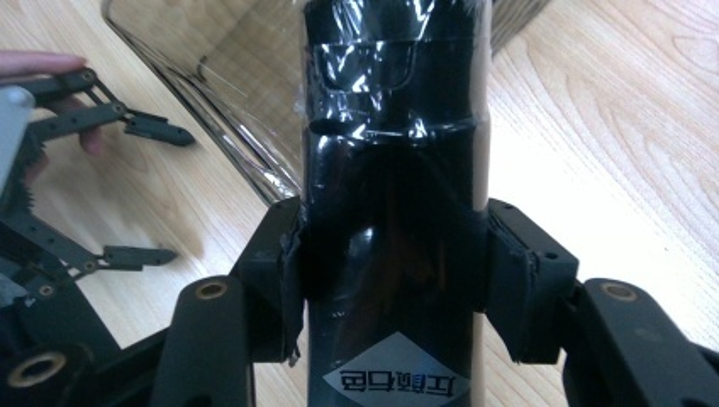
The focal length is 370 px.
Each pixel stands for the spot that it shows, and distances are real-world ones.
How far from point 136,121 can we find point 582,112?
0.264 metres

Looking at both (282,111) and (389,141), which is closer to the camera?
(389,141)

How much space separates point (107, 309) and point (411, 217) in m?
0.291

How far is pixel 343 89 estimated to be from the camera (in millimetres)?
68

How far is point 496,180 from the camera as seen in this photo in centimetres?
21.5

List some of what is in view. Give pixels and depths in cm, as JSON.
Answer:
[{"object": "glossy black bottle", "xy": [392, 212], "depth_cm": 7.1}]

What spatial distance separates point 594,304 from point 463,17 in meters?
0.055

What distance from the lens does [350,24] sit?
0.213ft

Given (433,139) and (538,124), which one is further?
(538,124)

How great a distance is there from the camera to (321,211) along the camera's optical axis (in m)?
0.075

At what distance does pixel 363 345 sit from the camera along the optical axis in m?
0.076

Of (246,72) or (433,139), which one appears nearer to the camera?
(433,139)

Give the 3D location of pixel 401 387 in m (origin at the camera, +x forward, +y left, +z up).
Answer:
(0.077, -0.009, -0.039)

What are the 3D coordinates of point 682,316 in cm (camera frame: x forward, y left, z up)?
(18.9, -16.7, -5.9)

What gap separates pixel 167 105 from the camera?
0.270 metres

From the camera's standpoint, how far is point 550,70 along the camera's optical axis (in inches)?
8.33

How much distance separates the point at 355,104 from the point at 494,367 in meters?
0.195

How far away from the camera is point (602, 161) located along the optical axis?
0.664 feet
